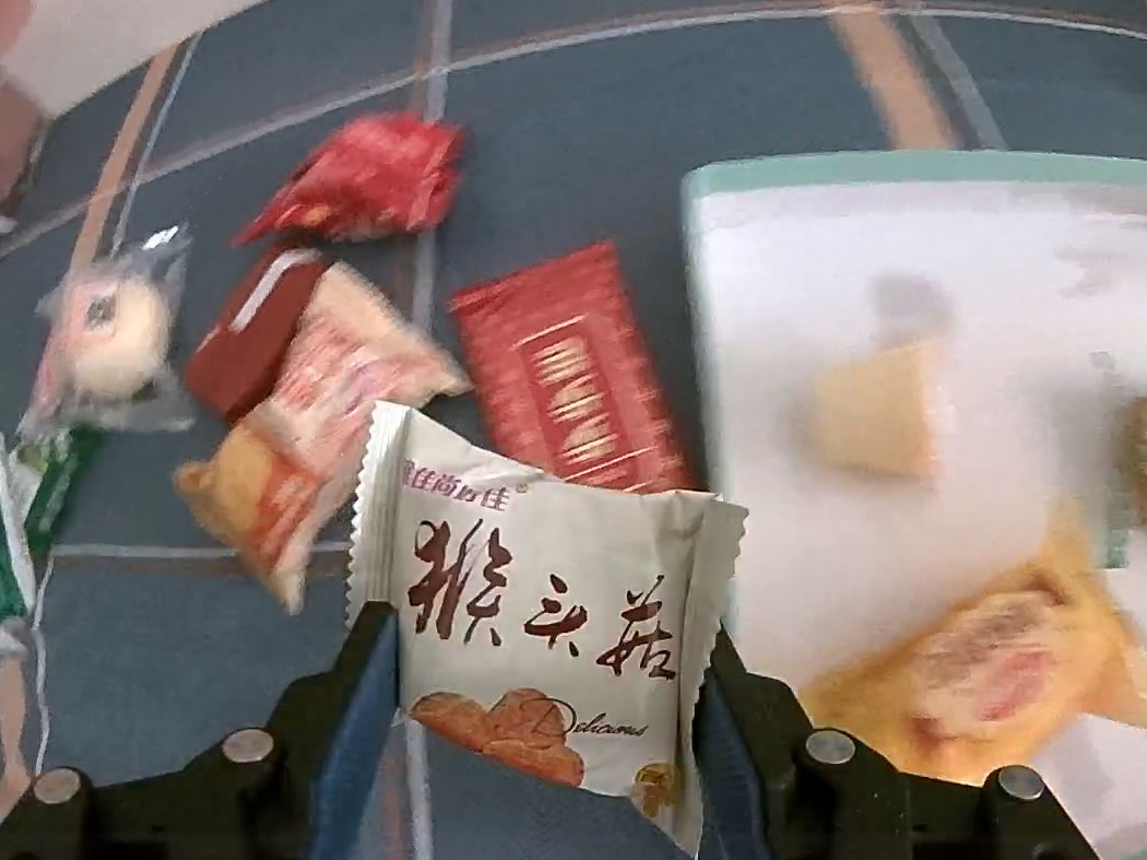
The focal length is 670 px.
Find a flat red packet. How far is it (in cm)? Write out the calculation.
Location: (572, 372)
Edge pixels: (485, 419), (652, 362)
Apparent size = √((652 - 485)² + (419 - 362)²) = 176 px
Actual size ≈ 5.5 cm
Depth = focal length · actual size / apparent size = 670 · 5.5 / 176 = 20.9 cm
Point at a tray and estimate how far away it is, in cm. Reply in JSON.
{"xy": [1010, 174], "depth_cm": 17.7}
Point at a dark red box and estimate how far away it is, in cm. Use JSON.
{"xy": [250, 332], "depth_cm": 23.5}
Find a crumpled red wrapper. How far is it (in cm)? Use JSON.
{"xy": [369, 179], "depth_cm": 23.3}
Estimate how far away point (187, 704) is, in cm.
21.9
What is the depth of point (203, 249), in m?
0.292
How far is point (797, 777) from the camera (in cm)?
7.1
